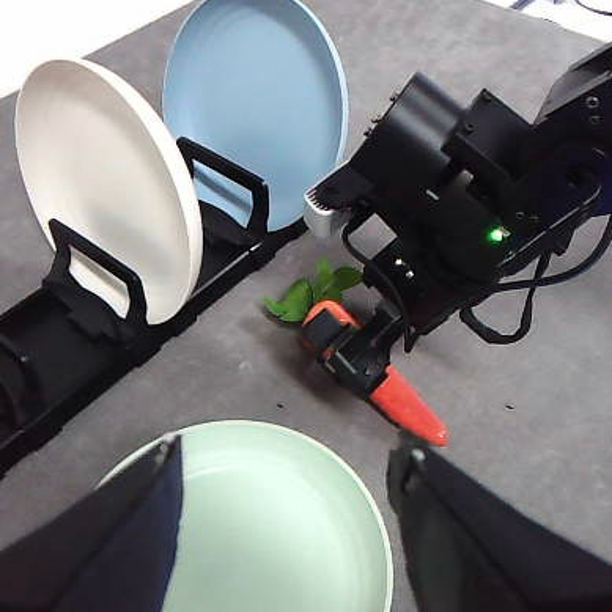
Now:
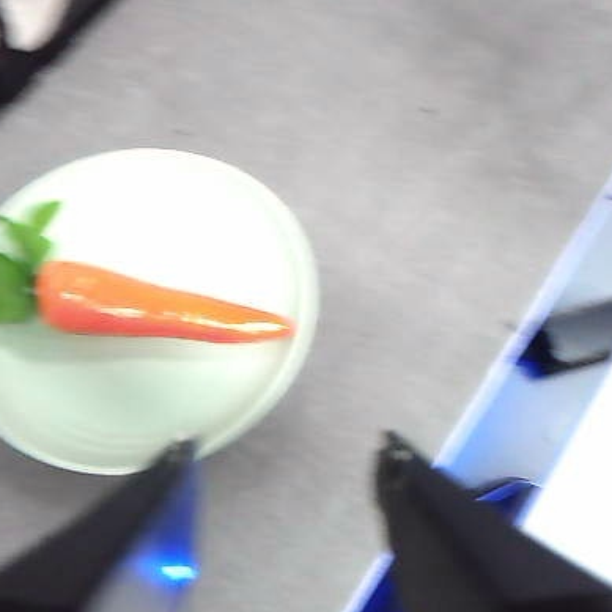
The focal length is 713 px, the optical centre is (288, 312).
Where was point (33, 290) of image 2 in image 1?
hidden
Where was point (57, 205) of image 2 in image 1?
hidden
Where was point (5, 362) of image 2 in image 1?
out of view
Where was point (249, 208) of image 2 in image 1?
[335, 482]
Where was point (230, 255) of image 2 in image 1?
[314, 528]
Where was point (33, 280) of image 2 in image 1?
hidden
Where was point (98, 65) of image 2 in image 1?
[212, 339]
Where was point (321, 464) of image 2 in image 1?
out of view
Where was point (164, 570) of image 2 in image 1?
on the gripper
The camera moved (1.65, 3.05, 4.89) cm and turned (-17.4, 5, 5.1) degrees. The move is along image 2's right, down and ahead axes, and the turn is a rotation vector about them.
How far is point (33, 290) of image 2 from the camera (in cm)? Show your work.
In image 1: hidden, so can't triangulate
Estimated depth ~ 42.0 cm
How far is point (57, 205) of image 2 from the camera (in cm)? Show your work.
In image 1: hidden, so can't triangulate
Estimated depth ~ 44.9 cm
